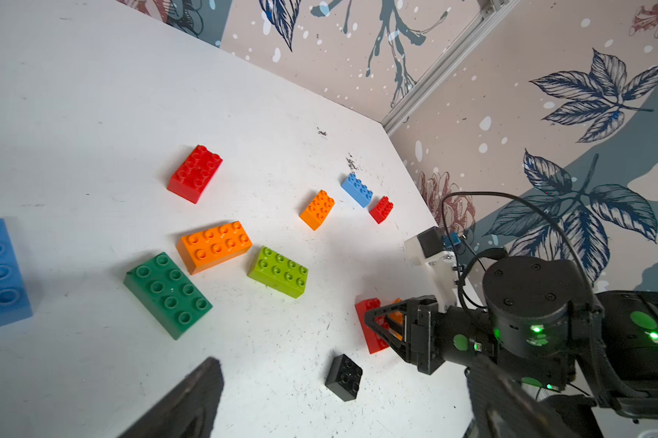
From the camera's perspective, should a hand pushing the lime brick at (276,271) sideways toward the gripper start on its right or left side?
left
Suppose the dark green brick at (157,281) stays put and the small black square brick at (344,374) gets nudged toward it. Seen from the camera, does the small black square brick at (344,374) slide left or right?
left
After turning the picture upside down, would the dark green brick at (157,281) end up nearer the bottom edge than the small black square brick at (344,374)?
yes
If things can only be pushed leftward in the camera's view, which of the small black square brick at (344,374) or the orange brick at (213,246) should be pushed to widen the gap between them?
the orange brick
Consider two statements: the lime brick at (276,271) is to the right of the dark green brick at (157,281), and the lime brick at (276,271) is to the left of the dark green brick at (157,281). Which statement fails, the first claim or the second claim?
the second claim
